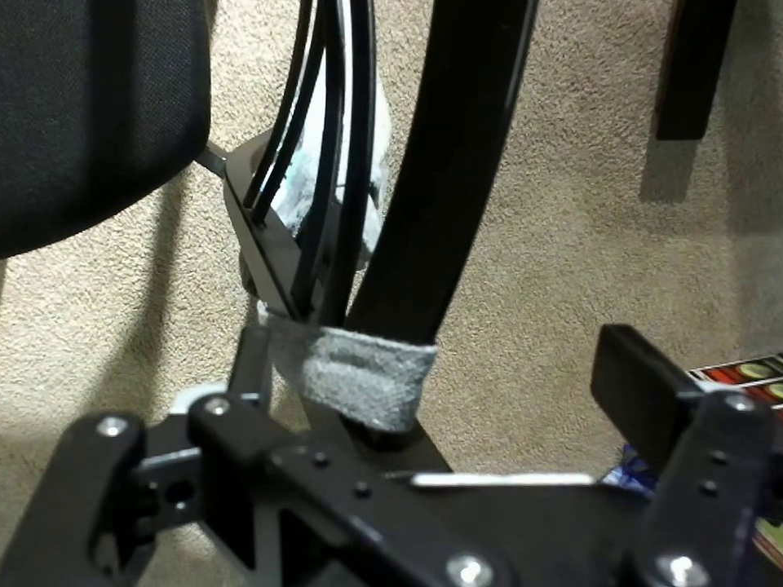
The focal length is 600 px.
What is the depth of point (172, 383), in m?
1.14
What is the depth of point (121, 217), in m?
1.02
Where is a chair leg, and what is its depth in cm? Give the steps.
Pixel: (696, 43)
Opposite edges: (663, 62), (718, 75)
Size in the image = sqrt((718 - 663)**2 + (75 - 62)**2) = 57 px
Real size ~ 8.9 cm
Distance from the camera = focal length * real size / size in the image = 600 * 8.9 / 57 = 93.7 cm
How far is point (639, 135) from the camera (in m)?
1.03
